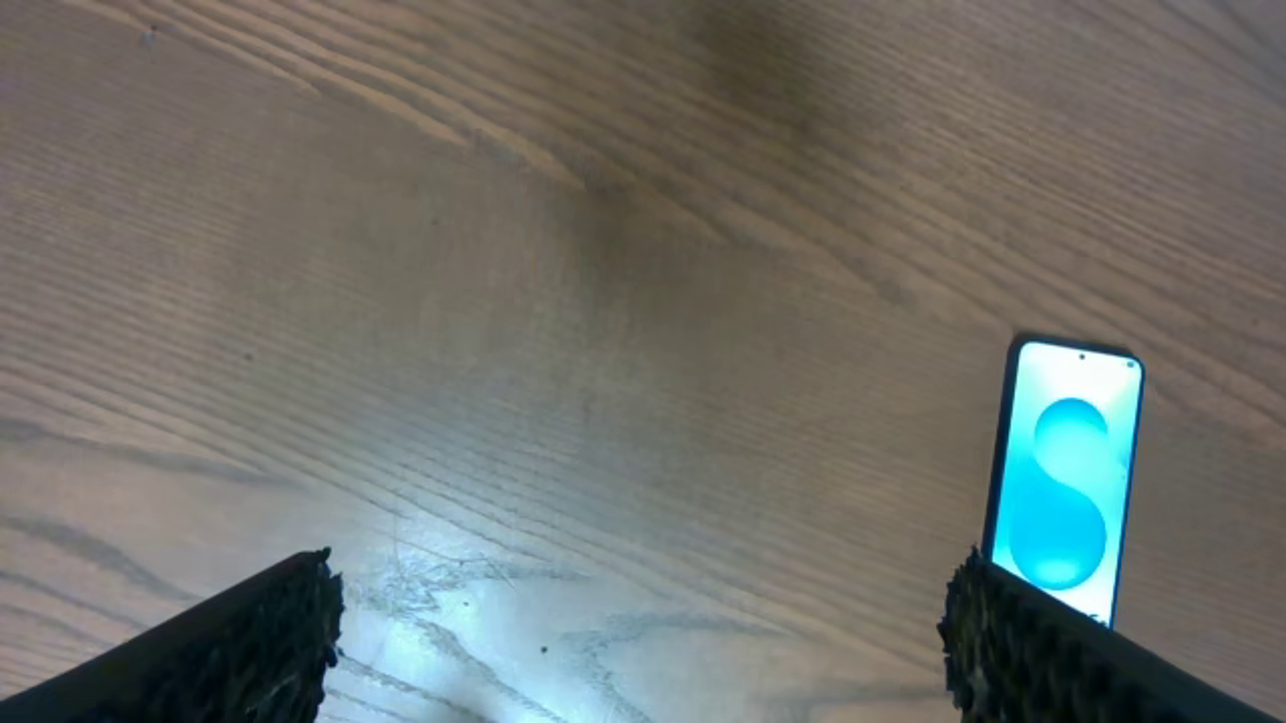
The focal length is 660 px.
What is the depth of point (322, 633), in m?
0.096
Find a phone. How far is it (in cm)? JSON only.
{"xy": [1074, 380], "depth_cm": 34.5}
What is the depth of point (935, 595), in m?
0.342
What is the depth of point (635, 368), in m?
0.327
